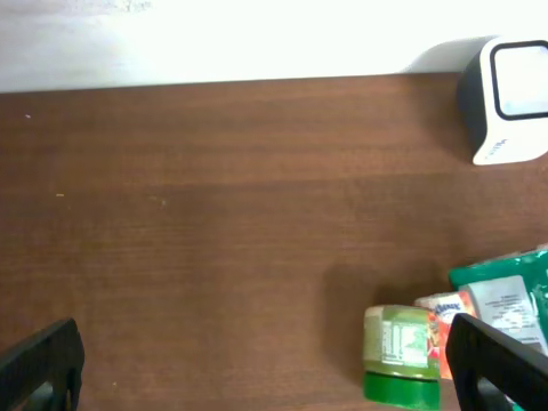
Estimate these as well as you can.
fingertips to the green-lidded jar = 26.9 cm
the white barcode scanner vertical displacement from TCP boresight, wrist camera = 0.5 cm up
the white barcode scanner lateral position vs fingertips = 26.4 cm right
